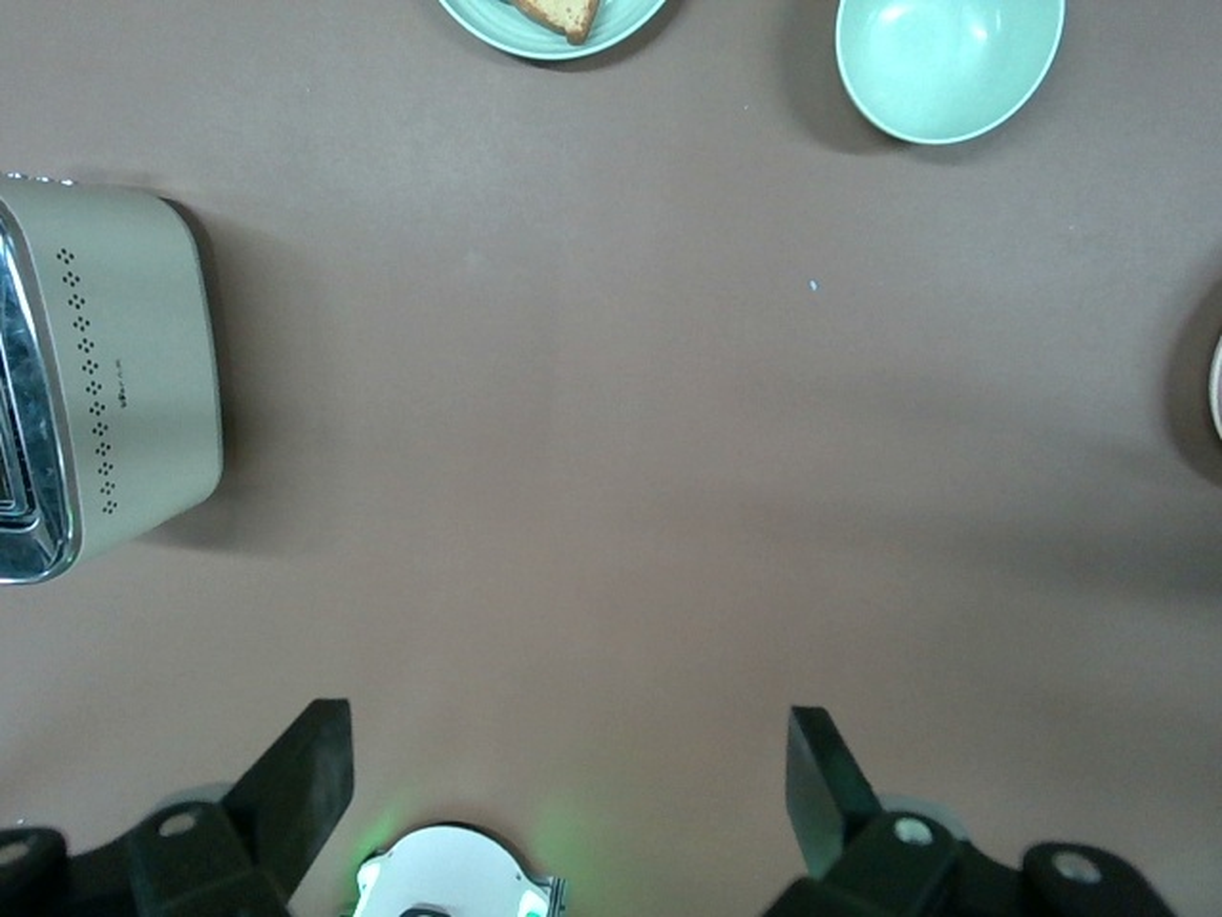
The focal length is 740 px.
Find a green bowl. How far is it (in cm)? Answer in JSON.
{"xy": [936, 71], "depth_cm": 48.9}
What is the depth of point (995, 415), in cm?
56.1
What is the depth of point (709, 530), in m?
0.604
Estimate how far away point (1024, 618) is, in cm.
60.3
